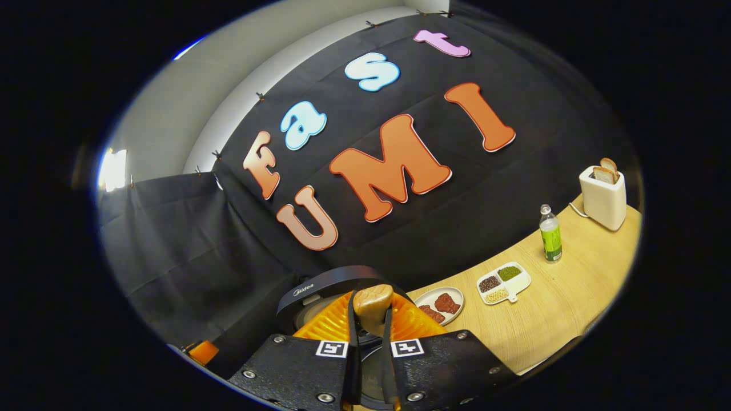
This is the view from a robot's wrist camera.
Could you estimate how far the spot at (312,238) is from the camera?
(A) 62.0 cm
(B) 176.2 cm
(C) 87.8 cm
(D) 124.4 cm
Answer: C
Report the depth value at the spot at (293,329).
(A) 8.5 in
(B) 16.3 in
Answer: A
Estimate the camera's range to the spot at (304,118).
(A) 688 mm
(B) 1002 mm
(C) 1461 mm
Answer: A
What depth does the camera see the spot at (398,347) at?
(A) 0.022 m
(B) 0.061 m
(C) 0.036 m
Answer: B
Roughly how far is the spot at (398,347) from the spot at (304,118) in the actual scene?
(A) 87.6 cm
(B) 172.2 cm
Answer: A
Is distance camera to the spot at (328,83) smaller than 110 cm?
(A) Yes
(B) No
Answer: A
